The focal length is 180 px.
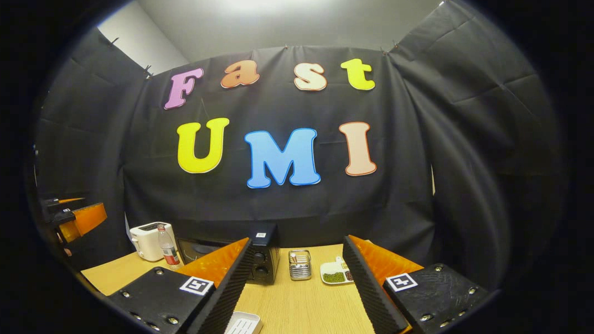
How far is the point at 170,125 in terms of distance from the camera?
0.830 m

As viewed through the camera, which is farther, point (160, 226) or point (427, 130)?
point (427, 130)

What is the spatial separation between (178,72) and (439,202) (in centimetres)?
185.6

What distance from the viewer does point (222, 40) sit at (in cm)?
139.8

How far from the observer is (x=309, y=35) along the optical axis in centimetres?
131.3

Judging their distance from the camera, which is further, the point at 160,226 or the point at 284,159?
the point at 284,159

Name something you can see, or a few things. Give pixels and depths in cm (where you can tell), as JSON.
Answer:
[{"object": "oven", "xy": [263, 256], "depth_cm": 44.5}, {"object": "white toaster", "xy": [148, 240]}, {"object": "ridged white tray", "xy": [240, 330]}, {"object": "metal wire basket", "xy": [300, 265]}]

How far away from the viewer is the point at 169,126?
829mm

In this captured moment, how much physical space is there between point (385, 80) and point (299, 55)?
568 mm

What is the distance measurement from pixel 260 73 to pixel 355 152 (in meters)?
0.725

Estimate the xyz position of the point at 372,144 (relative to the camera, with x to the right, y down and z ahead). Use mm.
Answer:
(382, -128, 836)

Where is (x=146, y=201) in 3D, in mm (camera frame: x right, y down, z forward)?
(-902, 236, 763)

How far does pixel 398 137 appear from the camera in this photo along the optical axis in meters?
0.818

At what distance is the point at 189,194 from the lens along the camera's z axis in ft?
2.627

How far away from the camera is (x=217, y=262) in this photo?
0.095 meters

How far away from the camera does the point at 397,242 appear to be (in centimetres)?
73.4

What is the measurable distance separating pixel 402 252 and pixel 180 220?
1.201 meters
